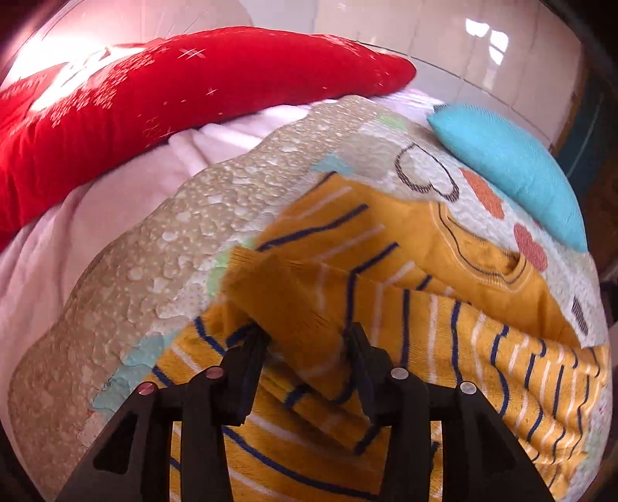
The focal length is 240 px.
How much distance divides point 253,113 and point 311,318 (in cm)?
42.1

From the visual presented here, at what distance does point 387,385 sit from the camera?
0.232 feet

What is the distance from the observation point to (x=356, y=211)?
0.19m

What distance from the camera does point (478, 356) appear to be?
0.429 ft

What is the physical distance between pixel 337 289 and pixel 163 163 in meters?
0.28

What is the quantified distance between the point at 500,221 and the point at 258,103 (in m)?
0.44

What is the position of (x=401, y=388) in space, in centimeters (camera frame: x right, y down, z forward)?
(3.2, 4.0, 6.6)

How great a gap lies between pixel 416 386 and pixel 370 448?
66 millimetres

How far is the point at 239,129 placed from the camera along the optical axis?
1.060 feet

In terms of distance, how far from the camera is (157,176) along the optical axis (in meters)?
0.24

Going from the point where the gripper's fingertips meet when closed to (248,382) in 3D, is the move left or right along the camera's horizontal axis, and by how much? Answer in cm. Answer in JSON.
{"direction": "left", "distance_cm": 2.2}

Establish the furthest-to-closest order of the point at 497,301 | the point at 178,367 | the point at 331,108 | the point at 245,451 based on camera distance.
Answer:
1. the point at 331,108
2. the point at 497,301
3. the point at 178,367
4. the point at 245,451

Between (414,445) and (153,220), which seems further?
(153,220)

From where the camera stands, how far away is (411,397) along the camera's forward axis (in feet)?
0.20

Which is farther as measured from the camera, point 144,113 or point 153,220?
point 144,113

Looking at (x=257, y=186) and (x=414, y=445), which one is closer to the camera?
(x=414, y=445)

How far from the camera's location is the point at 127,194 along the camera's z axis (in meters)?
0.22

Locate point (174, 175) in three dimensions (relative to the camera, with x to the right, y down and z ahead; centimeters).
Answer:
(-15.8, -11.0, 24.1)

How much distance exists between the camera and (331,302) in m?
0.13

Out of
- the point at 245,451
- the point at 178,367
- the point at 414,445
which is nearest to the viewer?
the point at 414,445

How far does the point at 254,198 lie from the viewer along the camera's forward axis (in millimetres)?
212

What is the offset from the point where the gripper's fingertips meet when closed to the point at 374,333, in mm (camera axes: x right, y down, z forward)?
(40, 3, 3)

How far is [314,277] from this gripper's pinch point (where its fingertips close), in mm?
31

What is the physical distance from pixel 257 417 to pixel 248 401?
0.04 meters

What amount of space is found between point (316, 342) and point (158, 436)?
0.08m

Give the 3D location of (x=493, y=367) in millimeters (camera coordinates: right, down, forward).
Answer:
(144, 78, 127)

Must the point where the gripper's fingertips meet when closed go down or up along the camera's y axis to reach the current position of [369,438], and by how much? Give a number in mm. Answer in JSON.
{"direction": "down", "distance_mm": 55}
